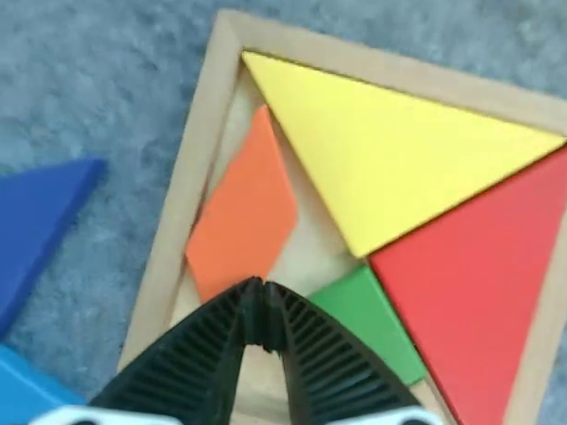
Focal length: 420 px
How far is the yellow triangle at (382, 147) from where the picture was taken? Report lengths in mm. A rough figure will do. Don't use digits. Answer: One hundred twenty-two millimetres
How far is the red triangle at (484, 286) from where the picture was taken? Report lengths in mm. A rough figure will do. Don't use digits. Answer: One hundred nineteen millimetres
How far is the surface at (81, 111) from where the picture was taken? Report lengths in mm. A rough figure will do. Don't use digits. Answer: One hundred thirty-three millimetres
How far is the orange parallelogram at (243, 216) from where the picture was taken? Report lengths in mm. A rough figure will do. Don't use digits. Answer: One hundred twenty-five millimetres
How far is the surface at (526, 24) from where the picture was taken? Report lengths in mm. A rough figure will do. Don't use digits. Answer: One hundred twenty-nine millimetres
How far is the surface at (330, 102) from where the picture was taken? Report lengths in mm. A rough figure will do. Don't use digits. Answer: One hundred twenty-three millimetres
